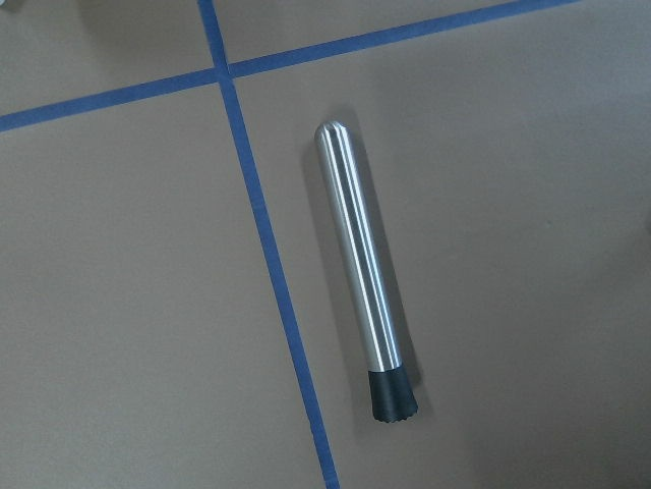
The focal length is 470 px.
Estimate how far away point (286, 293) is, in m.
0.335
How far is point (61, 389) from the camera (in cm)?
32.1
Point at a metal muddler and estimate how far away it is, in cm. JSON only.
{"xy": [392, 396], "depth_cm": 32.3}
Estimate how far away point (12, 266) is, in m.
0.313
